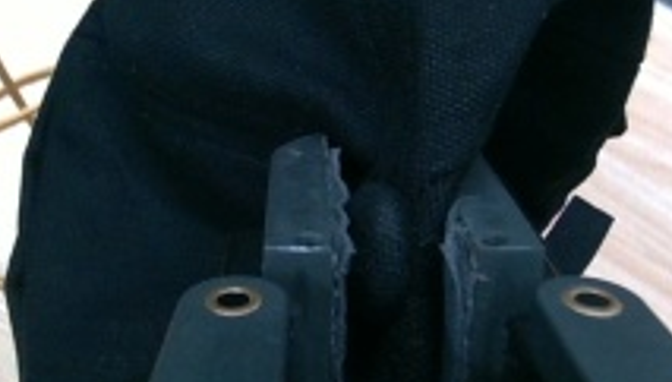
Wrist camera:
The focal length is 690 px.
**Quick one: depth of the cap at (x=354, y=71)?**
Close to 106mm.

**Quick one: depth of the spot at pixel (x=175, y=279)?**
Close to 133mm.

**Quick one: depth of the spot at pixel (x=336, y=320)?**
Close to 83mm.

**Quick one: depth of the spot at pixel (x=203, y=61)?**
Close to 116mm.

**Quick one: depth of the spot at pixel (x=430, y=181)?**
Close to 91mm.

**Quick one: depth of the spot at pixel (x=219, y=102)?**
Close to 119mm.

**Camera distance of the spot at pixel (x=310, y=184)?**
The spot at pixel (x=310, y=184) sits about 92mm away.

